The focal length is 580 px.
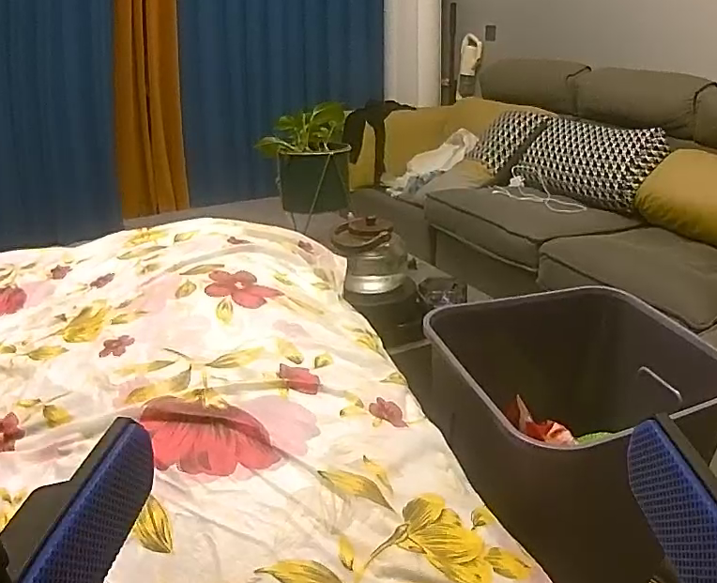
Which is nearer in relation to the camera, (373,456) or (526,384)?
(373,456)

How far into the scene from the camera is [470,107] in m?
2.83

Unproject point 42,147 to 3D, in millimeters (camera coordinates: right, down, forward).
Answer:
(-1697, -742, 2699)

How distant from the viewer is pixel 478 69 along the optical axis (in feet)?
10.42

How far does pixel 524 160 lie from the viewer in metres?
2.30

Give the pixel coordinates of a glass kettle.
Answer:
(374, 253)

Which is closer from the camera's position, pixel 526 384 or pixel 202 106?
pixel 526 384

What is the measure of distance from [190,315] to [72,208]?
2.88m

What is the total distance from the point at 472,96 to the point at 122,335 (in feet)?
10.15

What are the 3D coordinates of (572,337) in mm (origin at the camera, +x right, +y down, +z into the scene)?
(224, 50, 578)

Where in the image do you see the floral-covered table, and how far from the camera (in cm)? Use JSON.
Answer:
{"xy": [168, 404], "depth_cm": 32.4}

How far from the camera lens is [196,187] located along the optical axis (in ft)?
10.36

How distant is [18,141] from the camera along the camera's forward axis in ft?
8.60

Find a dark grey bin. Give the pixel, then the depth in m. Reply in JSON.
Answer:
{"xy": [590, 347], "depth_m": 0.583}

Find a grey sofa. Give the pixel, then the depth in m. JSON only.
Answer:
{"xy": [693, 281], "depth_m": 1.335}

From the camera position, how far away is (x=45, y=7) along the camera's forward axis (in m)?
2.44

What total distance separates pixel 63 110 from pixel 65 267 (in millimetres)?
2616

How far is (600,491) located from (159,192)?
3081 mm

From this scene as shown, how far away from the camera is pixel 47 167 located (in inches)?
108.16

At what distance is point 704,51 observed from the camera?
1902mm

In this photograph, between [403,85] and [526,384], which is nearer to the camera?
[526,384]
